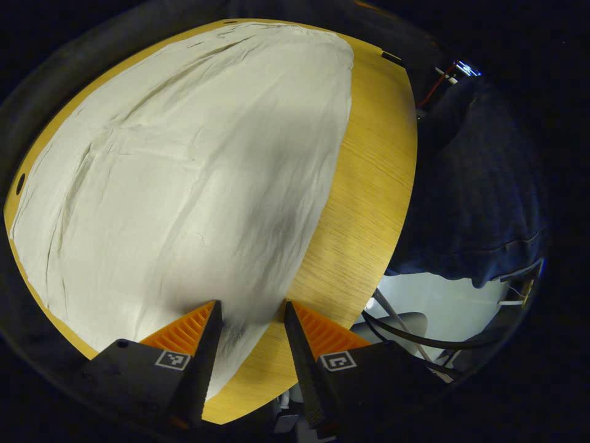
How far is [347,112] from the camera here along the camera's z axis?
17.8cm

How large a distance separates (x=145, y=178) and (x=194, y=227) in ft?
0.237

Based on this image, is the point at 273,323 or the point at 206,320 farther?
the point at 273,323

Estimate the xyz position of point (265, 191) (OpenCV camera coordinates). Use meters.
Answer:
(-0.022, -0.026, 0.148)

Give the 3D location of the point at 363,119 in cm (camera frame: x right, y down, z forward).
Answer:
(8.1, -12.4, 18.0)

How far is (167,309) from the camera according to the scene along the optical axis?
4.85 inches

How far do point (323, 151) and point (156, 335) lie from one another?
196 mm

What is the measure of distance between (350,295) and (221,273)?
11.0 cm

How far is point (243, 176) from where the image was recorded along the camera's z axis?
0.147 metres

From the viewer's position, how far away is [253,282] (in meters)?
0.141

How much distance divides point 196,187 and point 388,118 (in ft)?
0.758

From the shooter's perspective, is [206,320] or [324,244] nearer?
[206,320]

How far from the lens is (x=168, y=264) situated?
12.8 cm

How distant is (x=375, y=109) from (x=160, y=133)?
0.242 metres

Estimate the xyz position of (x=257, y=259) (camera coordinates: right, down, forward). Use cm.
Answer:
(-2.8, 3.3, 14.3)

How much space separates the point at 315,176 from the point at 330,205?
0.097 feet

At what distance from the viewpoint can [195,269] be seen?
13.2 centimetres

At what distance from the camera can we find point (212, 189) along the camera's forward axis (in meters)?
0.141

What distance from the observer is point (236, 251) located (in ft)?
0.460

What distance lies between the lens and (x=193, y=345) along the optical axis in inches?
2.83

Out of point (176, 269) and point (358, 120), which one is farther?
point (358, 120)
